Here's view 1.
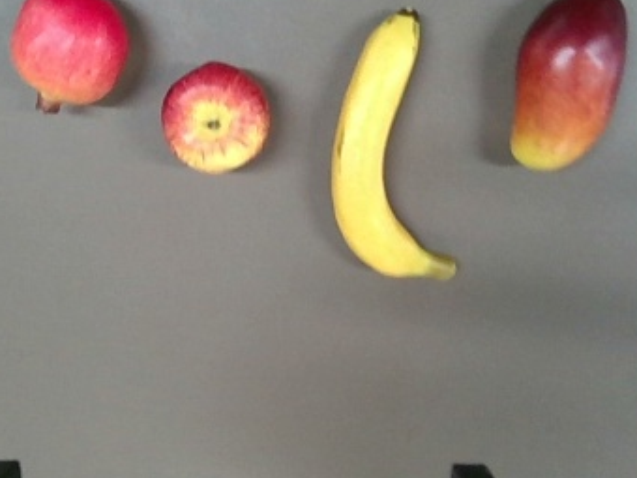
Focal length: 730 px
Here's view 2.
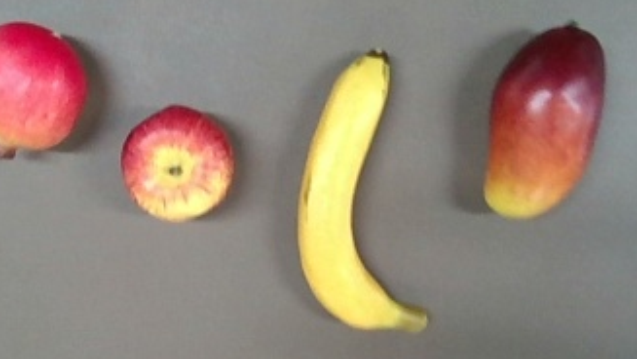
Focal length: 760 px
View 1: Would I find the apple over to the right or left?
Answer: left
